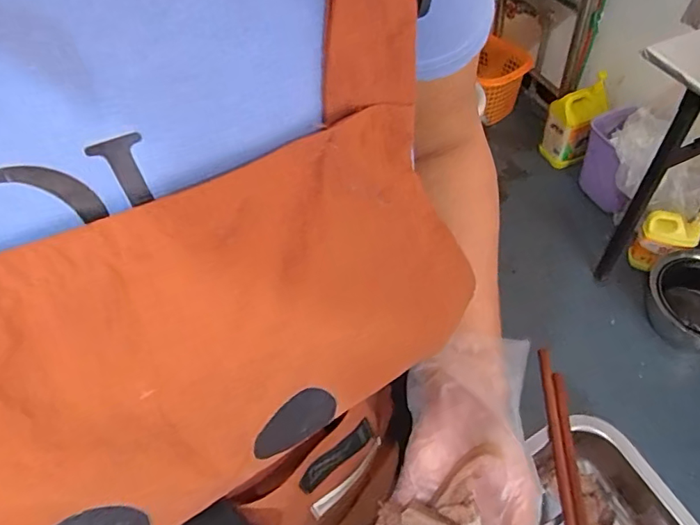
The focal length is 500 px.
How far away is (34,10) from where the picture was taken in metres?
0.130

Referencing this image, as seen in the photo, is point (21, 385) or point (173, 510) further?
point (173, 510)

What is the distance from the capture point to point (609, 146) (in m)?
1.435

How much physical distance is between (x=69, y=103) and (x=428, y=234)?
0.408 feet

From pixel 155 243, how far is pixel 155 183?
1.7 cm

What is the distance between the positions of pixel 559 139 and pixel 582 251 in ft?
1.313

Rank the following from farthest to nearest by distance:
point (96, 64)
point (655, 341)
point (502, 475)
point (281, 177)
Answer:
point (655, 341)
point (502, 475)
point (281, 177)
point (96, 64)

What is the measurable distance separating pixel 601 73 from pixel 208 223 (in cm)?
171.4

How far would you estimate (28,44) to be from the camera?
0.433 ft

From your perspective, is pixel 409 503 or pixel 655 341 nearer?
pixel 409 503

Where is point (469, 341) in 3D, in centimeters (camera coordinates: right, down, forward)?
(8.3, 5.2, 33.4)

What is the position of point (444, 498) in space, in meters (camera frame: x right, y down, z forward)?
(0.063, 0.149, 0.321)

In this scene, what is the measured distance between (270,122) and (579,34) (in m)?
1.740

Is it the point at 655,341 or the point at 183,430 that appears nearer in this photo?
the point at 183,430

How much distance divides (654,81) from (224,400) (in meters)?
1.576

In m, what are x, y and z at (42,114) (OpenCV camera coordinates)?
(-0.075, -0.037, 0.137)

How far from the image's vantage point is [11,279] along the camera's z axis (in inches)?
5.53

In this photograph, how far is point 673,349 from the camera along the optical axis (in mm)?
1309

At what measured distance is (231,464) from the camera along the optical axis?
179 millimetres

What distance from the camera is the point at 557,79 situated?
5.584ft

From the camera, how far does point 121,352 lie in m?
0.153

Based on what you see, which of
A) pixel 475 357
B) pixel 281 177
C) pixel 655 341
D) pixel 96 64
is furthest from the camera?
pixel 655 341

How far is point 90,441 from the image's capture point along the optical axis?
15.4 cm
